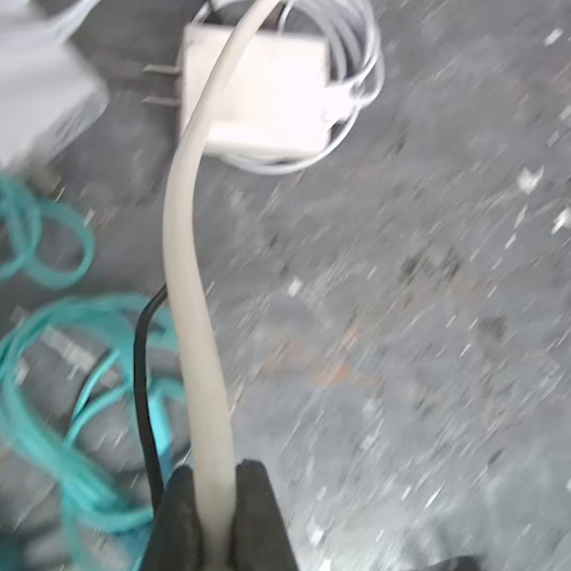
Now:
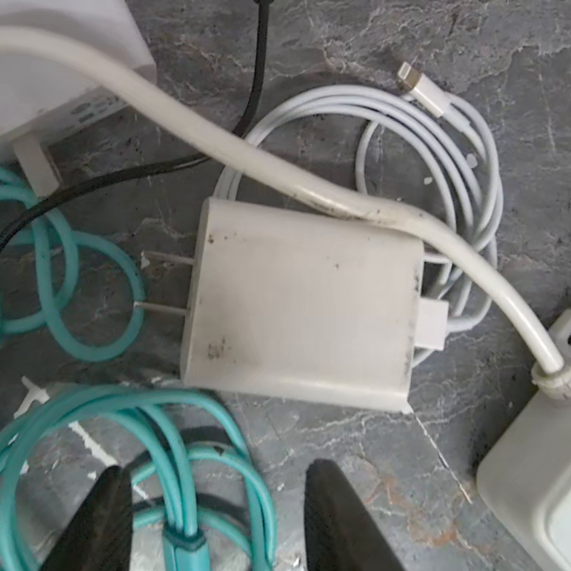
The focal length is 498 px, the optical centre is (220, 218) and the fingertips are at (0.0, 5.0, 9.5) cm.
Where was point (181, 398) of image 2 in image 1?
[127, 299]
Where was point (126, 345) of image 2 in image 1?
[86, 269]
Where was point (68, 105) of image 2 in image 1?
[53, 126]
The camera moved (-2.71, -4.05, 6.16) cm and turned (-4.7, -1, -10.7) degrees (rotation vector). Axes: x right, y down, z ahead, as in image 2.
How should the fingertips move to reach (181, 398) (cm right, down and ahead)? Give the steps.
In image 1: (127, 299)
Lens distortion: small
Corrected for the turn = (127, 299) rotated by (4.7, 1, 10.7) degrees = (127, 240)
Disparity in y = 240 - 398 = -158 px
Pixels from centre = 240 - 218 = 22 px
Depth = (focal length * move down - pixels from centre * move ahead) / disparity = (498 * (-4.05) - 22 * 6.16) / (-158) = (-2016.9 - 135.52) / (-158) = -2152.42 / (-158) = 13.6 cm
Right of the camera ≈ -1.1 cm
Down from the camera ≈ 4.6 cm
Offset = (right, down, depth) - fingertips = (-1.1, 4.6, 13.6) - (0.0, 5.0, 9.5) = (-1.1, -0.4, 4.1) cm
Between the fingers? no
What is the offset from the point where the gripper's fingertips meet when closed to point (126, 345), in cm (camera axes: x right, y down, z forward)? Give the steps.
In image 1: (86, 269)
Lens distortion: small
Corrected for the turn = (86, 269) rotated by (4.7, 1, 10.7) degrees = (92, 203)
Disparity in y = 203 - 345 = -142 px
Pixels from centre = 203 - 218 = -15 px
Depth = (focal length * move down - pixels from centre * move ahead) / disparity = (498 * (-4.05) - (-15) * 6.16) / (-142) = (-2016.9 - (-92.4)) / (-142) = -1924.5 / (-142) = 13.6 cm
Right of the camera ≈ -2.6 cm
Down from the camera ≈ 3.2 cm
Offset = (right, down, depth) - fingertips = (-2.6, 3.2, 13.6) - (0.0, 5.0, 9.5) = (-2.6, -1.8, 4.1) cm
Between the fingers? no
